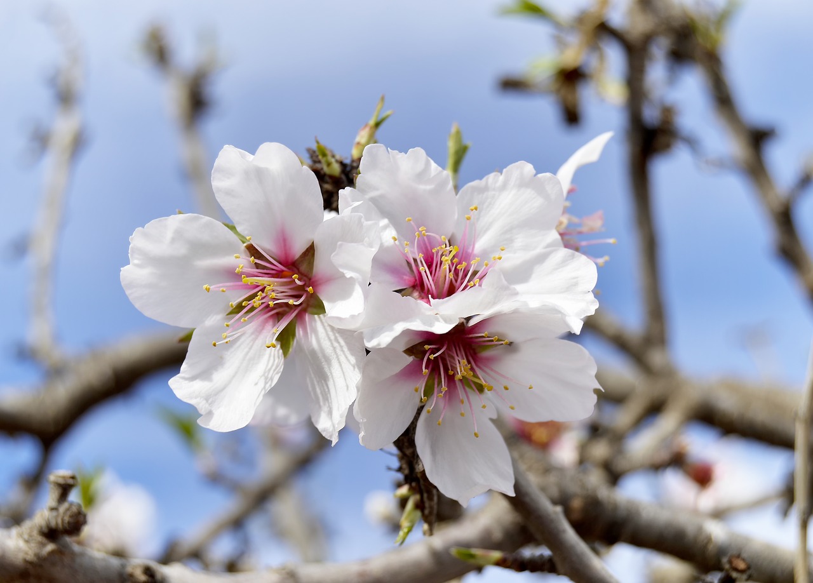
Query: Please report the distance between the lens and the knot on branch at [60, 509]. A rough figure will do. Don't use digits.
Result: fifteen centimetres
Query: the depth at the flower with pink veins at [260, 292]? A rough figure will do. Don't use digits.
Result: sixteen centimetres
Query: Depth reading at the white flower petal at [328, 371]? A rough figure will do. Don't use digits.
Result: fifteen centimetres
